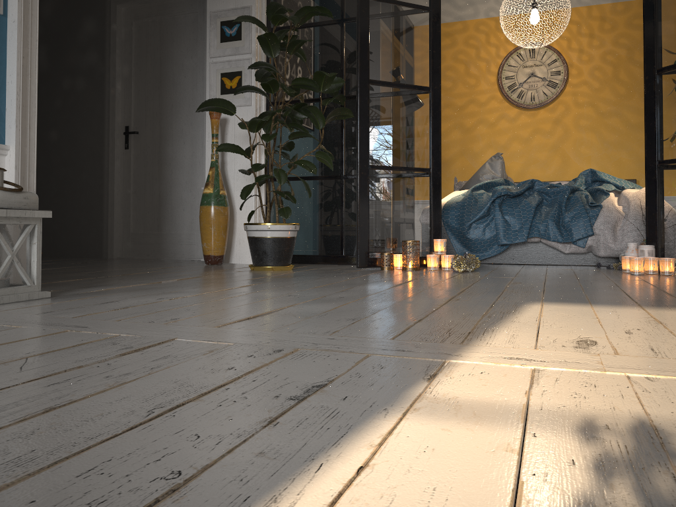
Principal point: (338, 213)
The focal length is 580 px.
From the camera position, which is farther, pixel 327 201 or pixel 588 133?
pixel 588 133

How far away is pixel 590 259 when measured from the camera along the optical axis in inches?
162

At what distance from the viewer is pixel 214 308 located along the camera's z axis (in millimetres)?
1893

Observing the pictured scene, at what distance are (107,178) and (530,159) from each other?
4293 millimetres

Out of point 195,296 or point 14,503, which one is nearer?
point 14,503

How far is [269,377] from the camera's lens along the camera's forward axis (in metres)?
1.01

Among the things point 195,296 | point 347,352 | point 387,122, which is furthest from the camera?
point 387,122

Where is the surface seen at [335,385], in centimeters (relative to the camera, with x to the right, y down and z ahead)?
(0, 28, 96)

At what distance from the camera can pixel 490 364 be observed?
1110 millimetres

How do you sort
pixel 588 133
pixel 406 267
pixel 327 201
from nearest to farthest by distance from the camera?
pixel 406 267 → pixel 327 201 → pixel 588 133

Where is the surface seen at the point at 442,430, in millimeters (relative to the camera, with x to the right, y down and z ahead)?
(133, 276, 744)

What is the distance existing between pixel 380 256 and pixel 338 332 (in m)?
2.26

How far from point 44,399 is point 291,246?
279 centimetres

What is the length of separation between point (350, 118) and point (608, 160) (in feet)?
10.8

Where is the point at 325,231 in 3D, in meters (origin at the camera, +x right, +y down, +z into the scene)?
(-0.09, 0.13, 4.29)

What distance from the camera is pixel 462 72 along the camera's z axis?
21.7 ft

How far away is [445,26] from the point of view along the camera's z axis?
264 inches

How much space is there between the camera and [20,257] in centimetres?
210

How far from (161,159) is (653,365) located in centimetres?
457

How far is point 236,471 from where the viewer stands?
617 mm

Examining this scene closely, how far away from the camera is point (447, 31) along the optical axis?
6688 millimetres

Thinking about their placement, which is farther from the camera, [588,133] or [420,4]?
[588,133]

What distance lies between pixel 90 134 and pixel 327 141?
2310 mm
